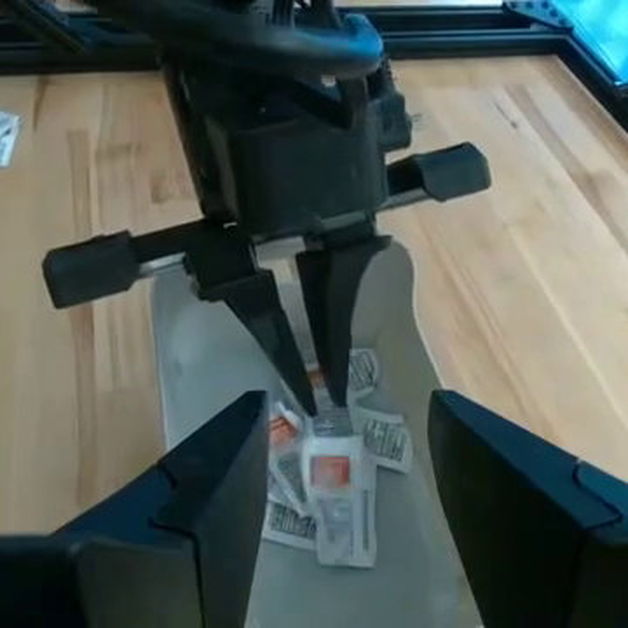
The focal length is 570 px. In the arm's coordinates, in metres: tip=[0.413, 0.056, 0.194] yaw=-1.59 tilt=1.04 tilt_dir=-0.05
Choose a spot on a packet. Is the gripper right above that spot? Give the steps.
Packet: at (330, 470)
Spot straight below the gripper: (309, 619)
Error right in the picture ≈ 0.011 m
Error up in the picture ≈ 0.069 m
Picture right, in the arm's axes = (cos(yaw), sin(yaw)) = (cos(-1.59), sin(-1.59)) = (-0.019, -1.000)
Picture up, in the arm's axes = (-sin(yaw), cos(yaw)) = (1.000, -0.019)
Move = error right · picture right + error up · picture up = 0.011 · (-0.019, -1.000) + 0.069 · (1.000, -0.019) = (0.069, -0.012) m
Goal = tip + move = (0.413, 0.056) + (0.069, -0.012) = (0.482, 0.044) m
Distance to move = √(0.069² + (-0.012)²) = 0.070 m
Lined up (within 0.02 m)? 0.070 ≥ 0.02, so no
